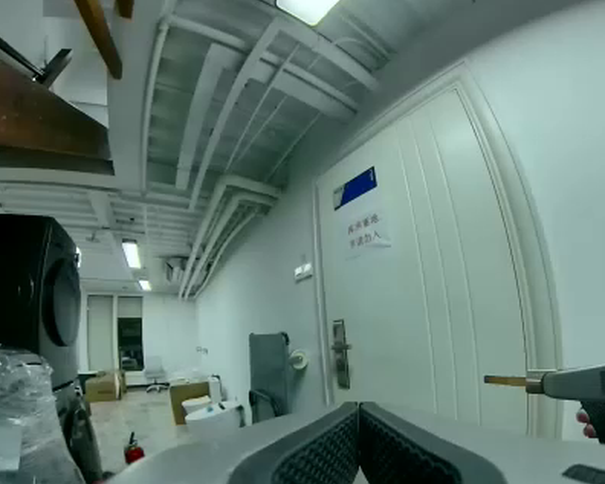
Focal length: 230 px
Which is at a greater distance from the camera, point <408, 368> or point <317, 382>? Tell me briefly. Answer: Point <317, 382> sits farther back.
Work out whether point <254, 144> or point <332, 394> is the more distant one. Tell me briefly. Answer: Point <254, 144>.
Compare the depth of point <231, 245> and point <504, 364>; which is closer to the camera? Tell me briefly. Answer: Point <504, 364>.
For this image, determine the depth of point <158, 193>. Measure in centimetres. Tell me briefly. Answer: 207.2 cm, roughly.
